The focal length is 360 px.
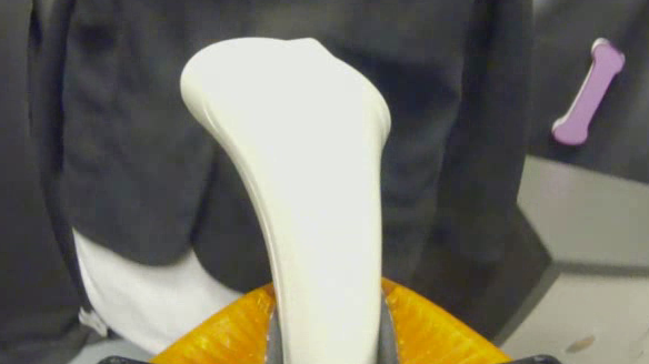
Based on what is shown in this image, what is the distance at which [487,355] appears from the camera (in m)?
0.085

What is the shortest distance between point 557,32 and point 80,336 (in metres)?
1.886

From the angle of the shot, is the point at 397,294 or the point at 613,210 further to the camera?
the point at 613,210

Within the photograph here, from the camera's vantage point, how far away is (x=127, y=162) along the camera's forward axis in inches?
10.27

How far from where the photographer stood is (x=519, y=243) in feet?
0.898

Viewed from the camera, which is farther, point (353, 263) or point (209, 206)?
point (209, 206)

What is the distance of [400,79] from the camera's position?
23.1 centimetres

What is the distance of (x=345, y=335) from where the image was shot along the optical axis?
108mm

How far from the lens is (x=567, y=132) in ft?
2.402

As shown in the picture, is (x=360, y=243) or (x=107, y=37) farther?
(x=107, y=37)

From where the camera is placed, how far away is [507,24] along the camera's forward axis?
233 mm

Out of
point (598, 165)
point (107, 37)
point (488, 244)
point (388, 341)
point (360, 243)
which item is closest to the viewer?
point (388, 341)

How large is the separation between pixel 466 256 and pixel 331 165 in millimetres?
235

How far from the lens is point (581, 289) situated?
0.226 meters

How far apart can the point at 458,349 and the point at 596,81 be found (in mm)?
908

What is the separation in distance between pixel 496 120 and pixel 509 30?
0.283 ft

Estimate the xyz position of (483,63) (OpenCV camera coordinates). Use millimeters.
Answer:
(130, -107, 255)

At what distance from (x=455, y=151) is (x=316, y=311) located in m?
0.218

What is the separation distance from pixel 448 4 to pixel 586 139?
795 mm

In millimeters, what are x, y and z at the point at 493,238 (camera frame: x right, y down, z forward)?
(147, 60, 287)

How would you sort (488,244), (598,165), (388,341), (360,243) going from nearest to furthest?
(388,341), (360,243), (488,244), (598,165)

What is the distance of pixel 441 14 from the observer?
218 mm

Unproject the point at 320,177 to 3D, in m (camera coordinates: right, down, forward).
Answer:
(-0.001, -0.002, 0.127)
